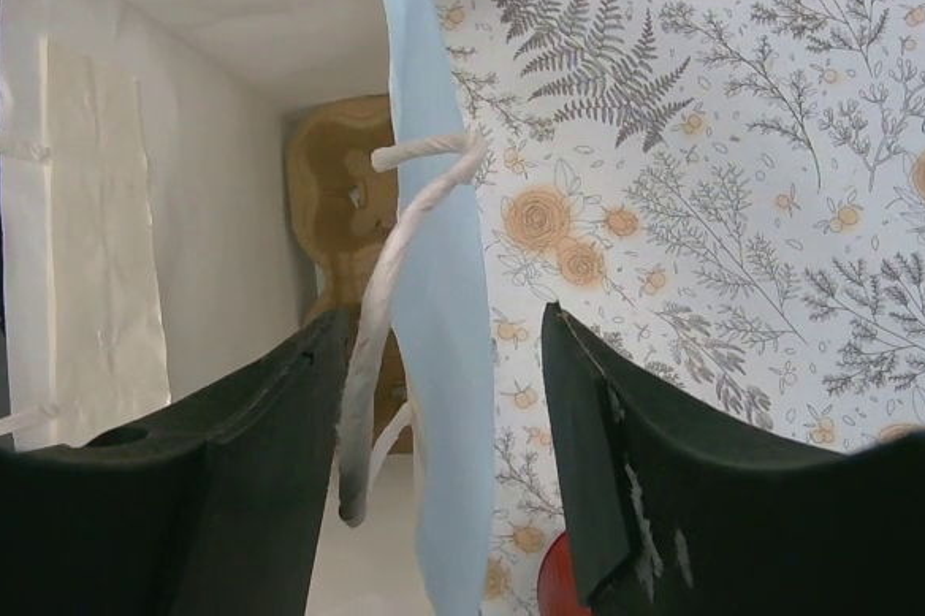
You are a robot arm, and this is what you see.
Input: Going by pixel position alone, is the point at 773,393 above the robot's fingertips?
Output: no
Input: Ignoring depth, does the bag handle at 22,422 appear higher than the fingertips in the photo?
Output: no
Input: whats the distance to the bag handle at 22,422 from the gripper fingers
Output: 12.1 cm
